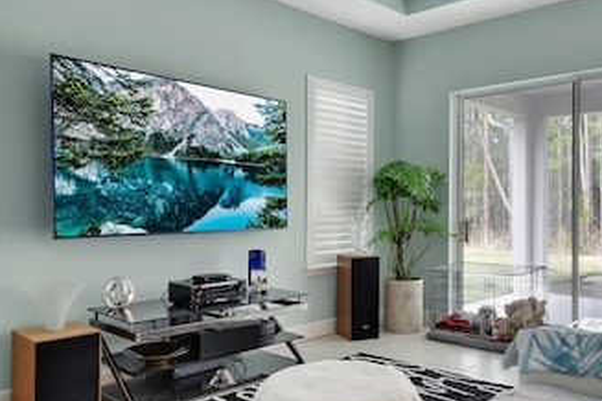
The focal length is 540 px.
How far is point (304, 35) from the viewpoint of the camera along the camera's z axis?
4.77m

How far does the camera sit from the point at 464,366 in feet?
12.1

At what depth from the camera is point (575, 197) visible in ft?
13.8

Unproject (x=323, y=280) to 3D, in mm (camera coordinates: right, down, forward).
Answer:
(217, 729, 4832)

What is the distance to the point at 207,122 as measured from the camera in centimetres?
388

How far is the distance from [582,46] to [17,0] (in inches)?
153

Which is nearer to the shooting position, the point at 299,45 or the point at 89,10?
the point at 89,10

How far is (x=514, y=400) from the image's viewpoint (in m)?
1.92

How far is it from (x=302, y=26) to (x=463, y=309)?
286 centimetres

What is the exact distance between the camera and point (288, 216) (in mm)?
4529

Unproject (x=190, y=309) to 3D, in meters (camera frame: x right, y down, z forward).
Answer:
(-0.66, 0.68, 3.39)

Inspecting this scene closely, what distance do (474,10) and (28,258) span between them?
3.82 m

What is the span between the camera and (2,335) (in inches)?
125

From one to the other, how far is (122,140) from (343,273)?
2.15m

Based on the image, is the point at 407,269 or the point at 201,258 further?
the point at 407,269

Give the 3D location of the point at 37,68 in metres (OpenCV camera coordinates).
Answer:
(-1.47, -0.73, 3.37)

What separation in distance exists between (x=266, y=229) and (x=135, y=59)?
1.47 meters

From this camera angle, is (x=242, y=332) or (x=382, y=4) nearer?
(x=242, y=332)

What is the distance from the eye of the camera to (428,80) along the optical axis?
5293 millimetres

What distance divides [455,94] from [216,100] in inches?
92.7

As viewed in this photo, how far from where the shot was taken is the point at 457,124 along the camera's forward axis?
16.8 ft
